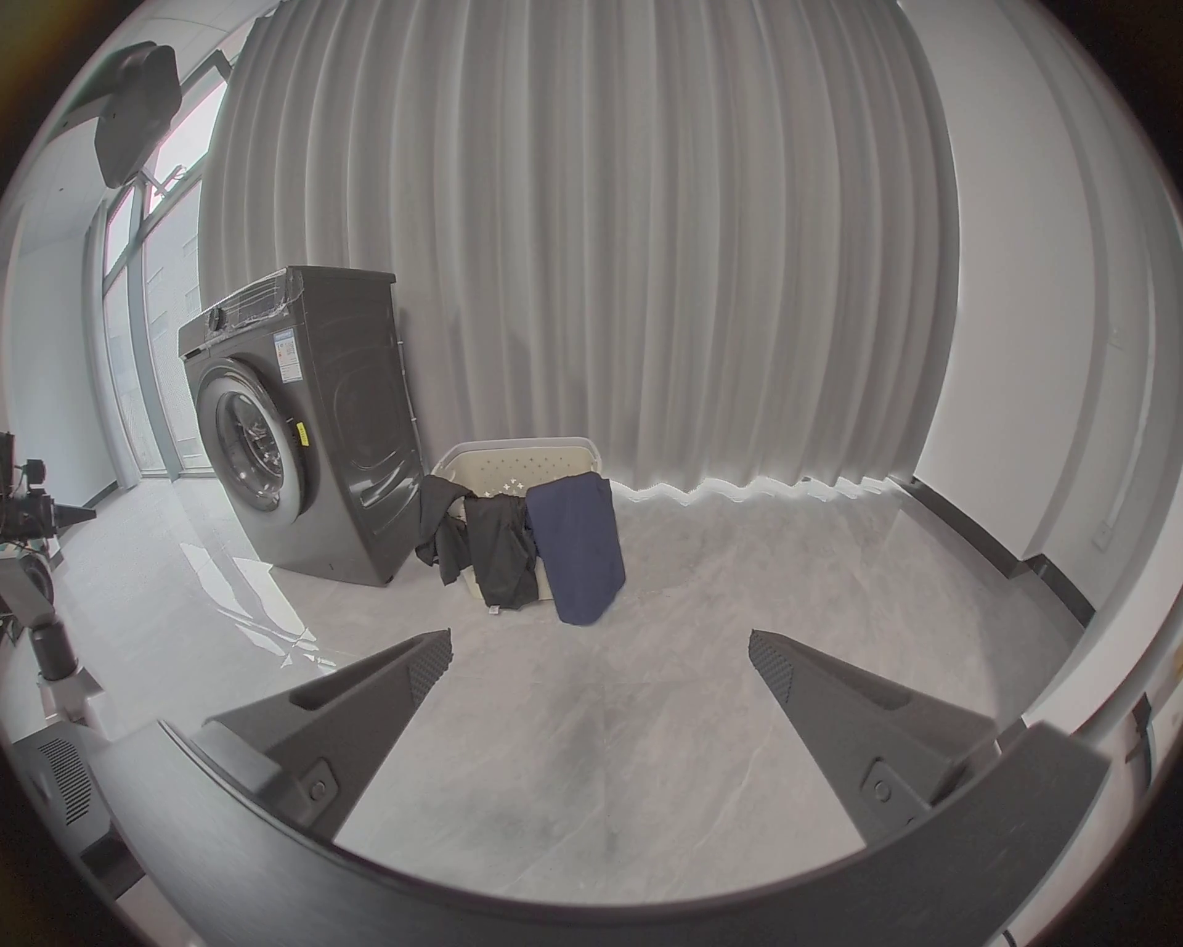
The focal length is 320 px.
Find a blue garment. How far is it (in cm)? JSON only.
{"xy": [573, 518], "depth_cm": 63.1}
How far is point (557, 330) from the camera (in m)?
1.023
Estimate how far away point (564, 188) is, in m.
0.802
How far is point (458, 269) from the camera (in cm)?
86.9
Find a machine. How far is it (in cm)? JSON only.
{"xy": [342, 402], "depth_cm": 63.6}
